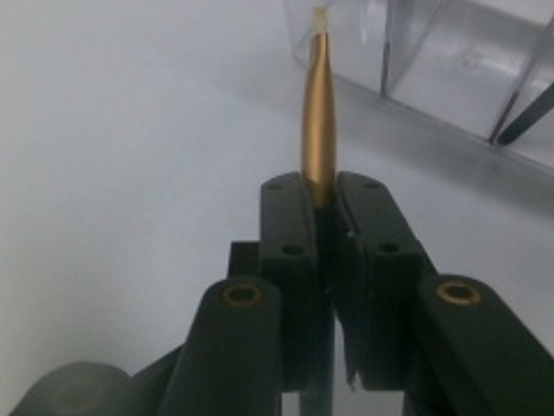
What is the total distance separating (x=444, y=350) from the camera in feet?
0.202

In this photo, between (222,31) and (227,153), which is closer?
(227,153)

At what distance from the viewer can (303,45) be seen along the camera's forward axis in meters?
0.187

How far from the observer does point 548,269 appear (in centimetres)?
15.7

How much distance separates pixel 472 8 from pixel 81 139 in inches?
5.91

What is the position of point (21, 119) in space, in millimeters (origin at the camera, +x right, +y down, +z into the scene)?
(-107, -37, 208)

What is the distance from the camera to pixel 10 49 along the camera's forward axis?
8.75 inches

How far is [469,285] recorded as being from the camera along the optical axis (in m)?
0.071

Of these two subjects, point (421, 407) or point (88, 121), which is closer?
point (421, 407)

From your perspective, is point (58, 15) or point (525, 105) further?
point (58, 15)

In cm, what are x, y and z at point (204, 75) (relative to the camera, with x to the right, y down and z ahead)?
(-3.0, -5.4, 20.2)

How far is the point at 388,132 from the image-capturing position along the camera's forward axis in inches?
7.13

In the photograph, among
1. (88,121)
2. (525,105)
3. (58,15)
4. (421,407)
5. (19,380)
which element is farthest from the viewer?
(58,15)

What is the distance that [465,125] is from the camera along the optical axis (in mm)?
173

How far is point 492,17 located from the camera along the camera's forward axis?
0.401ft

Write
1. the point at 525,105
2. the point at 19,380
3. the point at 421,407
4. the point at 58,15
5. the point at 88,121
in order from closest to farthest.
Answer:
the point at 421,407 → the point at 525,105 → the point at 19,380 → the point at 88,121 → the point at 58,15

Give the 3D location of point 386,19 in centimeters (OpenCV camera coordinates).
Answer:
(3.3, -5.6, 14.6)

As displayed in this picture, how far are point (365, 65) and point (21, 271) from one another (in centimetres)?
14.5

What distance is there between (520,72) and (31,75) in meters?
0.193

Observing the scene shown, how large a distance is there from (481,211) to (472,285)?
0.104 meters

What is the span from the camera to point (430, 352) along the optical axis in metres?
0.065

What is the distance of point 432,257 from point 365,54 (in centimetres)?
7.1

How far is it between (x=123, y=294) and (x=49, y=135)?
77 millimetres
